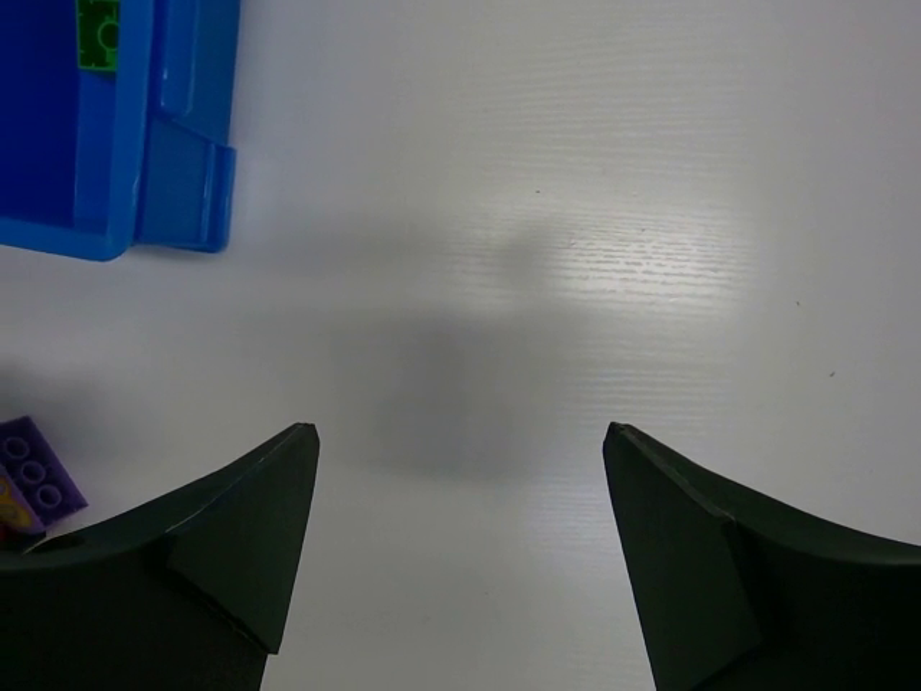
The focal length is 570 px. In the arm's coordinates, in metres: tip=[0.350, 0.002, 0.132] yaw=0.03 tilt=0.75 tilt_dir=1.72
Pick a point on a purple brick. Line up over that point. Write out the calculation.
Purple brick: pixel (43, 482)
Going straight down, the gripper lands at: (495, 363)
Offset right in the picture ~ -0.254 m
Offset up in the picture ~ -0.067 m
Picture right, in the arm's axes = (cos(yaw), sin(yaw)) = (cos(0.03), sin(0.03)) = (1.000, 0.030)
Picture up, in the arm's axes = (-sin(yaw), cos(yaw)) = (-0.030, 1.000)
Move = offset right * picture right + offset up * picture up = -0.254 * (1.000, 0.030) + (-0.067) * (-0.030, 1.000) = (-0.252, -0.075) m
Goal = tip + move = (0.350, 0.002) + (-0.252, -0.075) = (0.098, -0.073) m
Distance to move = sqrt((-0.252)**2 + (-0.075)**2) = 0.263 m
Lined up before the move (within 0.02 m)? 0.263 >= 0.02, so no
